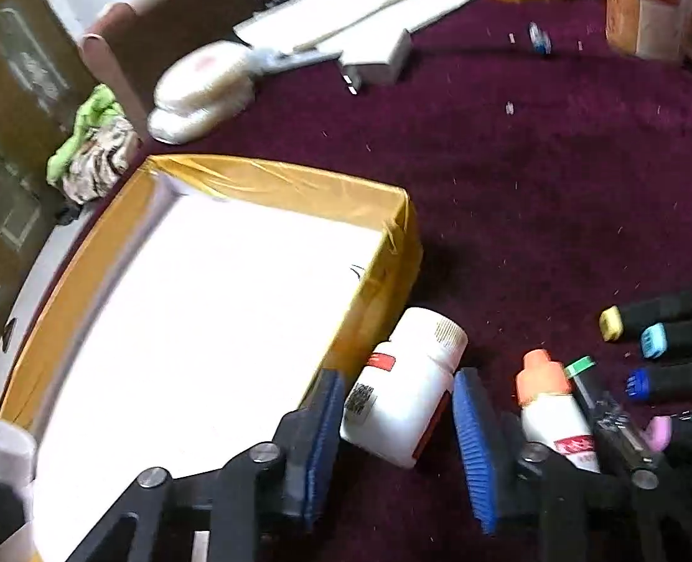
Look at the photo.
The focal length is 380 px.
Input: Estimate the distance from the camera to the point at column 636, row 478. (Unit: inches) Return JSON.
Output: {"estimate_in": 2.1}
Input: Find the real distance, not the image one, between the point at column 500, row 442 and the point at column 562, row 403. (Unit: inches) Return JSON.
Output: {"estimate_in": 2.0}
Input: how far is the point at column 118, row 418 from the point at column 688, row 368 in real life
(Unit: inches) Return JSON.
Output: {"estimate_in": 11.6}
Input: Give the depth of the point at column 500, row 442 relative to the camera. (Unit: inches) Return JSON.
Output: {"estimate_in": 3.0}
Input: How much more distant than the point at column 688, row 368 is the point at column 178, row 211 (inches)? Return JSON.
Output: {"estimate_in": 6.6}
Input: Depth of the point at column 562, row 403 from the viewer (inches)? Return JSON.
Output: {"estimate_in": 4.3}
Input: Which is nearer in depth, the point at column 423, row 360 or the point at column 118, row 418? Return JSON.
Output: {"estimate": "point at column 423, row 360"}
